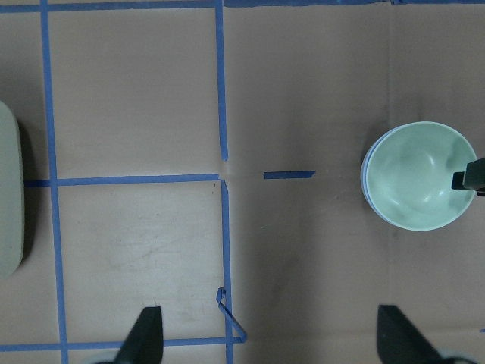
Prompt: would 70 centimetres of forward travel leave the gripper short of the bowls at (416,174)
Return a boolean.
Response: False

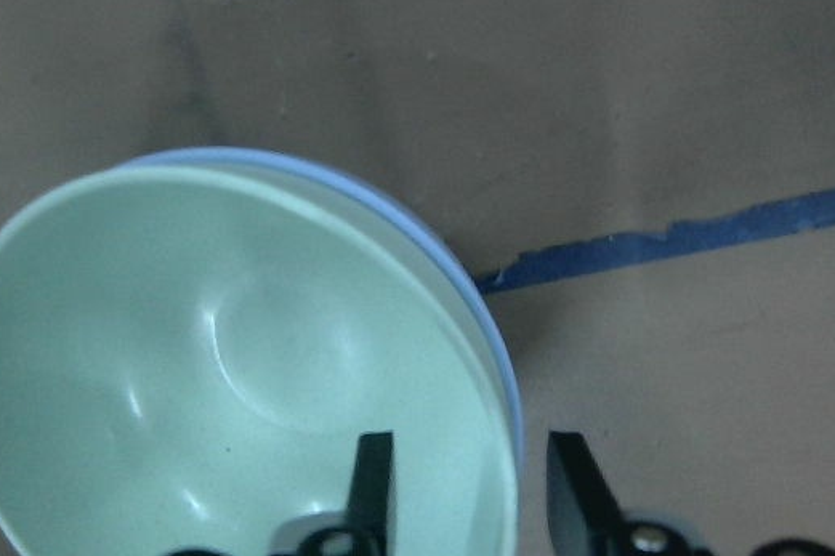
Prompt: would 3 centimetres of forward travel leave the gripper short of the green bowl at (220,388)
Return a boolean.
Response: True

